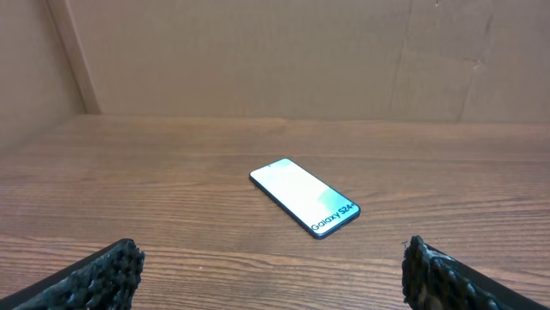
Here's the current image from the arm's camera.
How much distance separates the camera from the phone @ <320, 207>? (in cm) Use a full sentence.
From the lens, the phone @ <320, 207> is about 35.1 centimetres away.
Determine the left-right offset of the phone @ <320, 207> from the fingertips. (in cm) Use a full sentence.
Centering the tool tip on the phone @ <320, 207> calls for a sideways translation of 5.6 centimetres right.
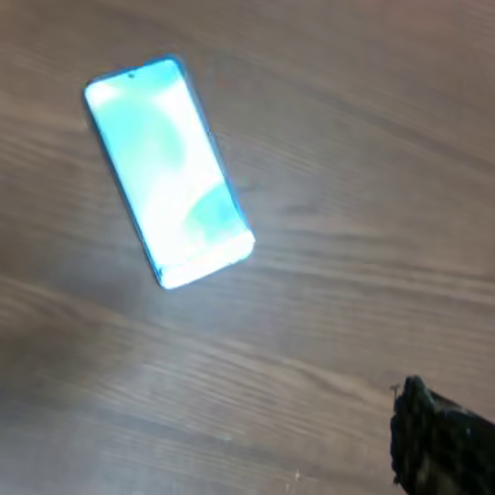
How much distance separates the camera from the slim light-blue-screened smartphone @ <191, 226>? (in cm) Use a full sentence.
From the lens, the slim light-blue-screened smartphone @ <191, 226> is about 32.7 centimetres away.
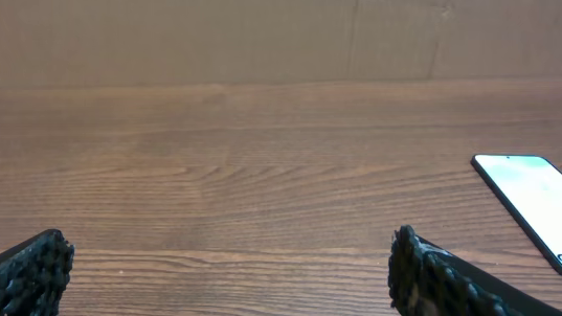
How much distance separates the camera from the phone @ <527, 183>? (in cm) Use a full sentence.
From the lens, the phone @ <527, 183> is about 34.4 centimetres away.
